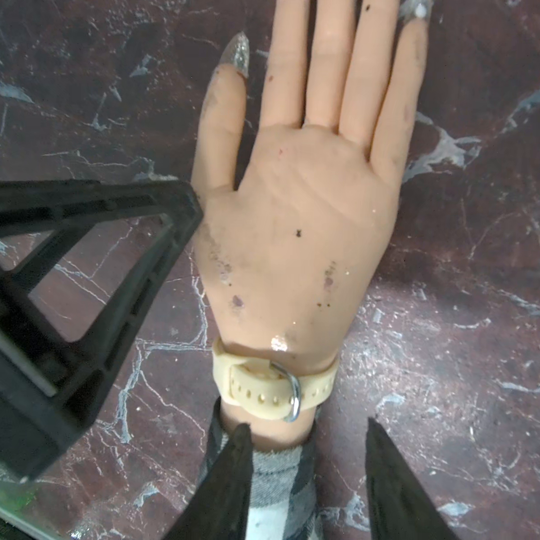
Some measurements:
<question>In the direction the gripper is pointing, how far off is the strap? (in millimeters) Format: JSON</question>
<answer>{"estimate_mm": 25}</answer>
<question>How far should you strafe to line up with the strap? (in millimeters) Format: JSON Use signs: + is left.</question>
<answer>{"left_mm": 22}</answer>
